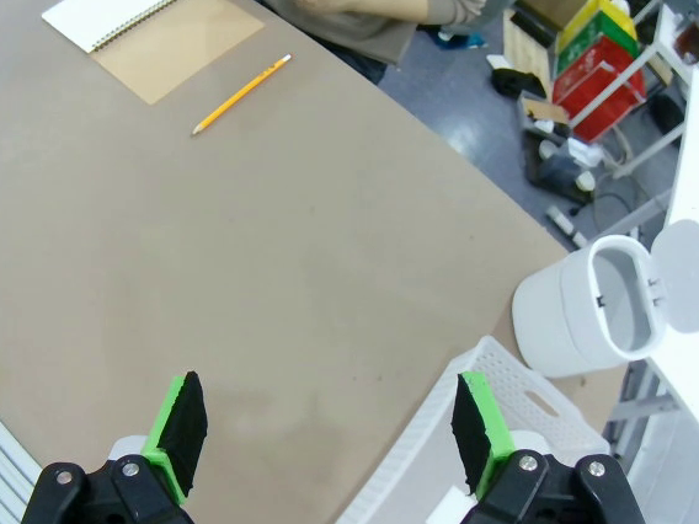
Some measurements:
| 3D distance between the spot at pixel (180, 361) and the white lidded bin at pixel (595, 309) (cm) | 39.5 |
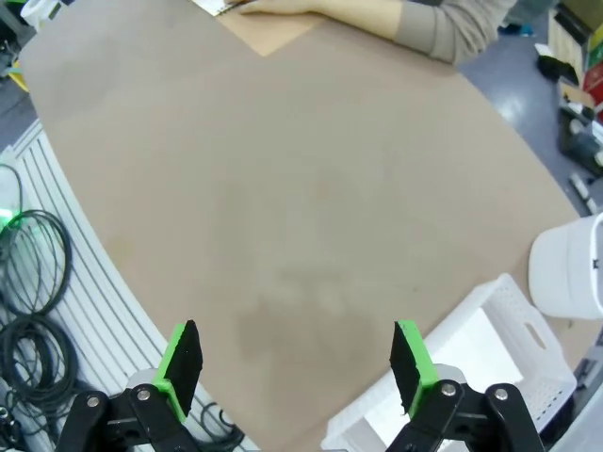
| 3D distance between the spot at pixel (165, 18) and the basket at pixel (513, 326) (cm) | 74.1 |
